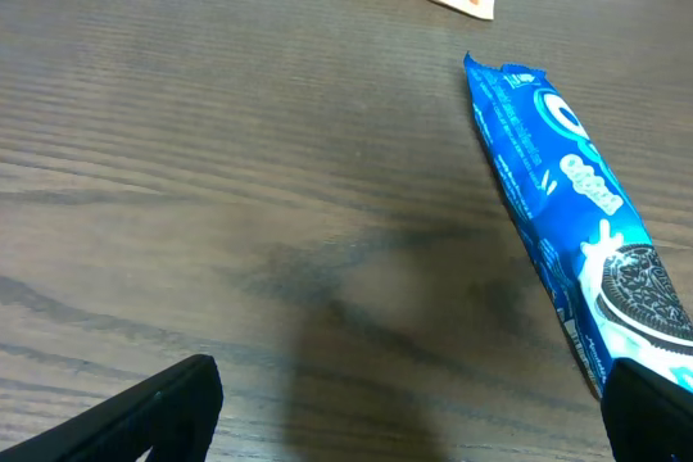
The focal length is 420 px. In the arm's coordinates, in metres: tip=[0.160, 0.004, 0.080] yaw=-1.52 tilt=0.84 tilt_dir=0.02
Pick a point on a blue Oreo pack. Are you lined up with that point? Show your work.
Blue Oreo pack: at (589, 245)
Going straight down, the gripper lands at: (396, 388)
Offset right in the picture ≈ 0.076 m
Offset up in the picture ≈ 0.053 m
Picture right, in the arm's axes = (cos(yaw), sin(yaw)) = (cos(-1.52), sin(-1.52)) = (0.051, -0.999)
Picture up, in the arm's axes = (-sin(yaw), cos(yaw)) = (0.999, 0.051)
Move = offset right * picture right + offset up * picture up = 0.076 * (0.051, -0.999) + 0.053 * (0.999, 0.051) = (0.057, -0.073) m
New position = tip + move = (0.160, 0.004) + (0.057, -0.073) = (0.217, -0.069) m
Distance to move = sqrt(0.057^2 + (-0.073)^2) = 0.093 m
Lined up (within 0.02 m)? 0.093 >= 0.02, so no
